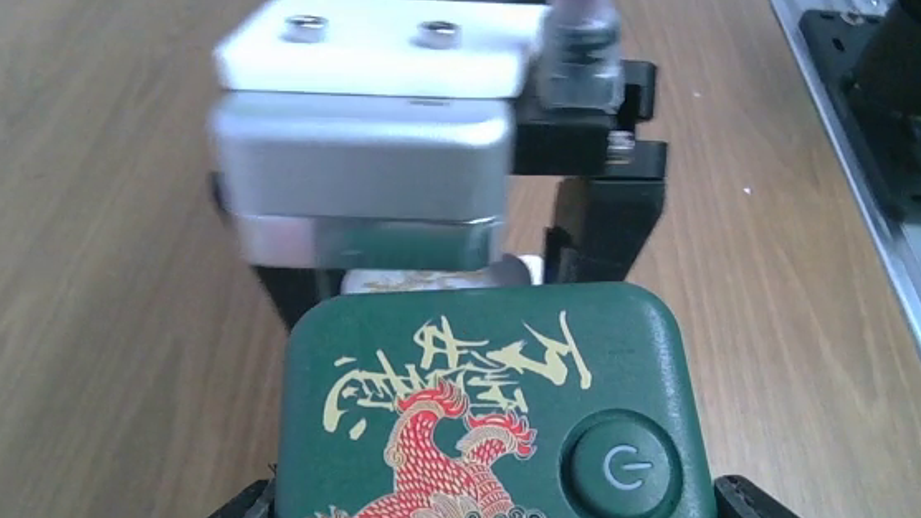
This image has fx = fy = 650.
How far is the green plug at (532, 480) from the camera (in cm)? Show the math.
Physical size ≈ 5.4 cm
Edge pixels: (276, 480), (710, 480)
Size in the image = 710 - 276 = 434 px
Depth = focal length · physical size / size in the image = 650 · 5.4 / 434 = 8.1 cm
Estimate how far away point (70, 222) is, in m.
0.305
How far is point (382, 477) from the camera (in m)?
0.078
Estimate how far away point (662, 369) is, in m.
0.086
